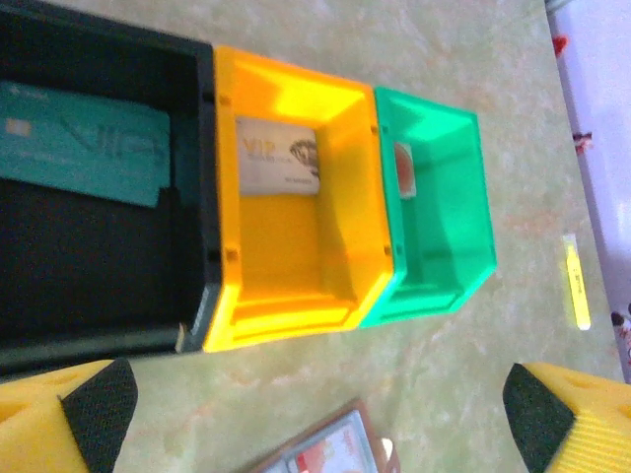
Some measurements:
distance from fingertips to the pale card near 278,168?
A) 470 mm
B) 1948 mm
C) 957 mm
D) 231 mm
D
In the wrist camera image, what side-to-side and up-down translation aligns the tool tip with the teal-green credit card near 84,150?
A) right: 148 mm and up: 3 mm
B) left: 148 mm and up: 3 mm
B
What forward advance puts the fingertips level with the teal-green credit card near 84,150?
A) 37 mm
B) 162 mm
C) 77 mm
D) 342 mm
B
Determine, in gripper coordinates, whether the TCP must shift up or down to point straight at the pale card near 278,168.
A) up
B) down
B
